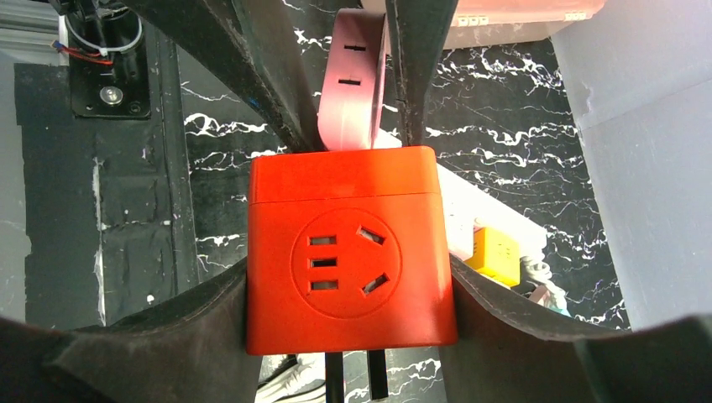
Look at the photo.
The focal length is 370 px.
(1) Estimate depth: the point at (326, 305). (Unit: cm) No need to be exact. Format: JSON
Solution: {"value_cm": 10}
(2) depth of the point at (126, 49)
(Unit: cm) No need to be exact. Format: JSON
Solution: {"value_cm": 38}
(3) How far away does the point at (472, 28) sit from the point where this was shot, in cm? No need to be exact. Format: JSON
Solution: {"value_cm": 54}
